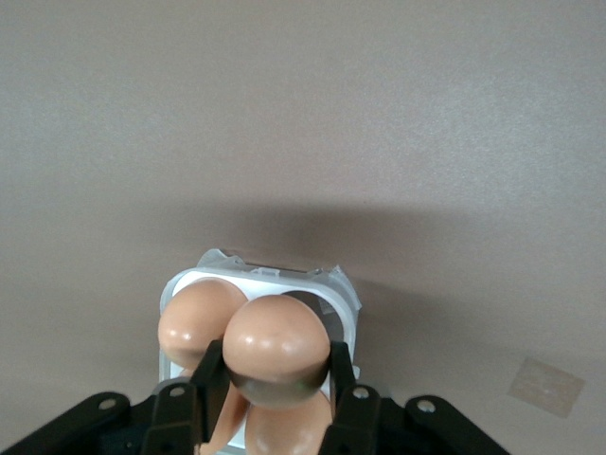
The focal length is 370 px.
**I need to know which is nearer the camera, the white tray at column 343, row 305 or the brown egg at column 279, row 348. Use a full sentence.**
Of the white tray at column 343, row 305 and the brown egg at column 279, row 348, nearest the camera position is the brown egg.

